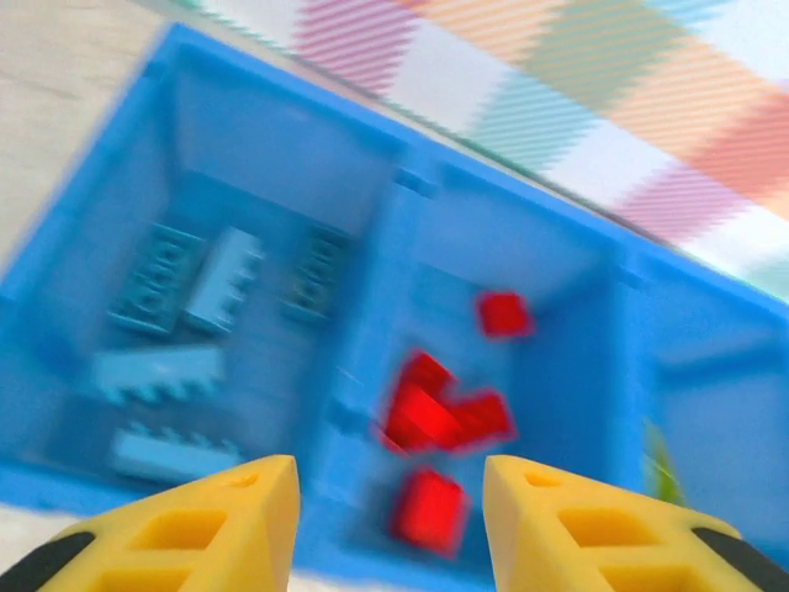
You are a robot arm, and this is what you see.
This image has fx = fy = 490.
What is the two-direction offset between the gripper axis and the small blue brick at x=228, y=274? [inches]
3.8 inches left, 1.8 inches down.
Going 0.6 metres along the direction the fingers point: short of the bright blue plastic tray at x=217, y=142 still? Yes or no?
No.
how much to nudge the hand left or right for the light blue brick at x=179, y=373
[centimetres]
11.4 centimetres left.
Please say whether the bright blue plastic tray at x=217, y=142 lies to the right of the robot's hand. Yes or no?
No.
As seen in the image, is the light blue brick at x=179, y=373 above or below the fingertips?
Above.
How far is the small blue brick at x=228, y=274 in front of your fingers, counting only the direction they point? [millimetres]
About 204 millimetres.
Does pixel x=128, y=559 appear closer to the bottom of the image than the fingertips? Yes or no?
Yes.
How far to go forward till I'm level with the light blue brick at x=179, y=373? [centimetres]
About 15.1 centimetres.
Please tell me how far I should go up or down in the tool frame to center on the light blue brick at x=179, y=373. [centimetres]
8.1 centimetres down.
